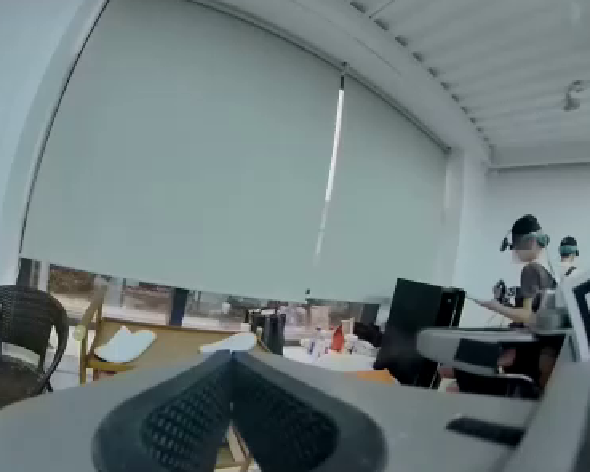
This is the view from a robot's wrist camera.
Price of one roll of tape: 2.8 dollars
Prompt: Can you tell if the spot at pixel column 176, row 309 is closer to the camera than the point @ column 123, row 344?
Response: No

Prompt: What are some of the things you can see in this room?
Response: Window blinds, chairs, a cluttered table, a black panel, people with headgear, gripper fingers

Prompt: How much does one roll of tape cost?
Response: 2.8 dollars

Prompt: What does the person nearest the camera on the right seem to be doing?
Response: Holding something in front of them while wearing headgear

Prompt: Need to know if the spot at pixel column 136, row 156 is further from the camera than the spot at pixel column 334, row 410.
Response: Yes

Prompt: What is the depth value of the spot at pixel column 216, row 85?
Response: 125.0 centimetres

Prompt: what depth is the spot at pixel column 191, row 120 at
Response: 117.8 centimetres

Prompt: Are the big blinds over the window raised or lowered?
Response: The blinds are lowered most of the way, leaving a strip of window showing at the bottom.

